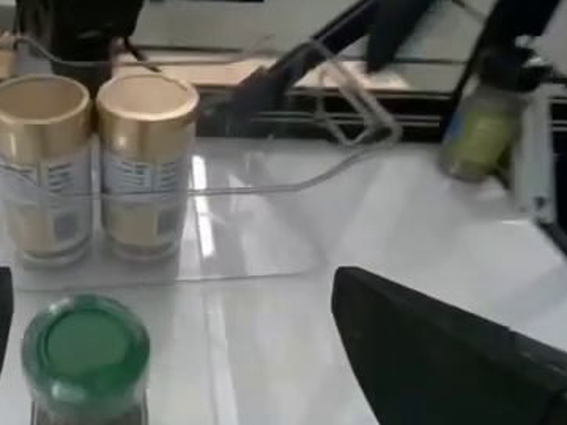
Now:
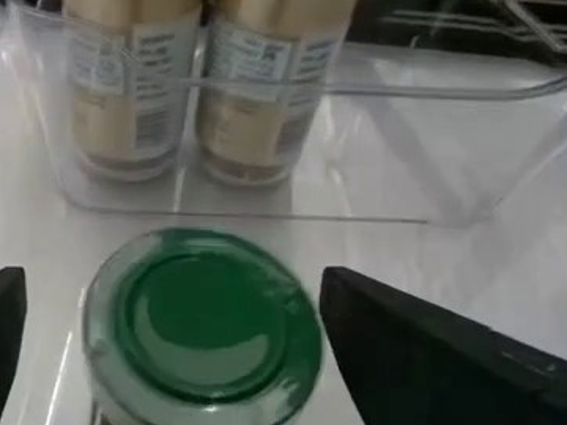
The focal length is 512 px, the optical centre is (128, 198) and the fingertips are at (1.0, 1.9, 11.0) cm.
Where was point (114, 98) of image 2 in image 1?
[34, 210]
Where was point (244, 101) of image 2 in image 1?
[129, 202]
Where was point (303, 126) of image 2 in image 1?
[177, 215]
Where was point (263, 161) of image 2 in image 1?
[153, 242]
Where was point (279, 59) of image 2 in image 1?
[146, 173]
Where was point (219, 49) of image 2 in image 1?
[107, 168]
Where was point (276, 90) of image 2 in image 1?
[147, 197]
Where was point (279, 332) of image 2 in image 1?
[126, 347]
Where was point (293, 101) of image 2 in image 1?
[161, 201]
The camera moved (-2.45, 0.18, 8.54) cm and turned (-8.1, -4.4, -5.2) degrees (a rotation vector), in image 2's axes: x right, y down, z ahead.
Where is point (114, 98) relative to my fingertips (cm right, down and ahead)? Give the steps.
Match in image 1: (34, 210)
Lens distortion: small
With the camera's turn undone = (34, 210) rotated by (8.1, 4.4, 5.2) degrees = (76, 131)
Parallax in x = 76 − 114 = -38 px
Pixels from centre = 76 − 128 = -52 px
Depth = (focal length × move right − pixels from centre × move ahead) ÷ parallax = (512 × (-2.45) − (-52) × 8.54) ÷ (-38) = (-1254.4 − (-444.08)) ÷ (-38) = -810.32 ÷ (-38) = 21.3 cm
Right of the camera = (x − centre x) × depth ÷ focal length = (114 − 128) × 21.3 ÷ 512 = -0.6 cm
Down from the camera = (y − centre y) × depth ÷ focal length = (98 − 198) × 21.3 ÷ 512 = -4.2 cm
From the fingertips = (right, down, depth) − fingertips = (-0.6, -4.2, 21.3) − (1.0, 1.9, 11.0) = (-1.6, -6.1, 10.3) cm
Would the fingertips close on that exact spot? no
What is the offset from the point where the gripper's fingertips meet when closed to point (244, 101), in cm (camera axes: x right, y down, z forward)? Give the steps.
Match in image 1: (129, 202)
Lens distortion: small
With the camera's turn undone = (129, 202) rotated by (8.1, 4.4, 5.2) degrees = (172, 131)
Parallax in x = 172 − 244 = -72 px
Pixels from centre = 172 − 128 = 44 px
Depth = (focal length × move right − pixels from centre × move ahead) ÷ parallax = (512 × (-2.45) − 44 × 8.54) ÷ (-72) = (-1254.4 − 375.76) ÷ (-72) = -1630.16 ÷ (-72) = 22.6 cm
Right of the camera = (x − centre x) × depth ÷ focal length = (244 − 128) × 22.6 ÷ 512 = 5.1 cm
Down from the camera = (y − centre y) × depth ÷ focal length = (101 − 198) × 22.6 ÷ 512 = -4.3 cm
From the fingertips = (right, down, depth) − fingertips = (5.1, -4.3, 22.6) − (1.0, 1.9, 11.0) = (4.1, -6.2, 11.6) cm
Would the fingertips close on that exact spot? no
